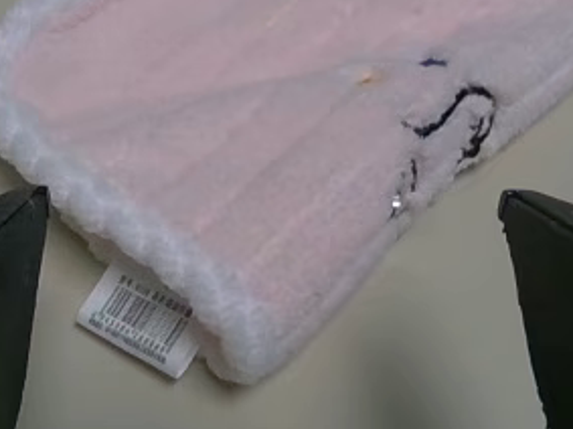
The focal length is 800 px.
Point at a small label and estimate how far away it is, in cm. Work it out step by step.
Position in the image: (144, 320)
Edges: (92, 290), (194, 351)
Span in the image = √((194 - 92)² + (351 - 290)²) = 119 px
Real span ≈ 2.4 cm
Depth = focal length · real span / span in the image = 800 · 2.4 / 119 = 16.1 cm
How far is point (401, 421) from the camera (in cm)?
15.0
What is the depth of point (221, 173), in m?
0.16
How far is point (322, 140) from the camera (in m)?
0.17
